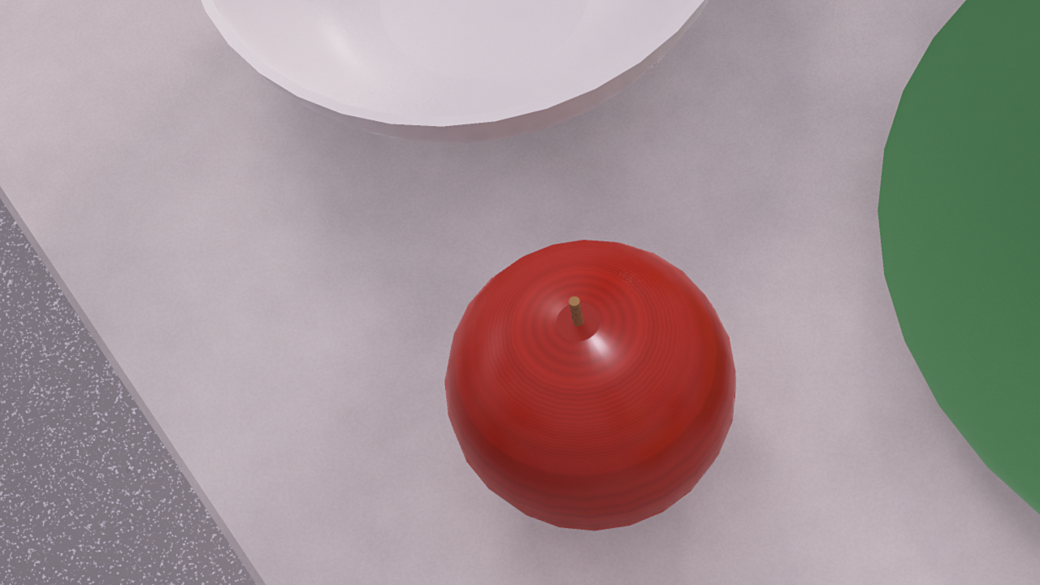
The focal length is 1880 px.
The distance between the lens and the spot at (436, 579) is 19.1 inches.
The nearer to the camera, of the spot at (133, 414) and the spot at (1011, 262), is the spot at (1011, 262).
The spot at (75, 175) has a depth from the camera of 22.0 inches.
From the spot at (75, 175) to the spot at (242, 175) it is 2.0 inches.
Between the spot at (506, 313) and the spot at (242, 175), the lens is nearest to the spot at (506, 313).
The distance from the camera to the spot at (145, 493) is 47.2 inches.
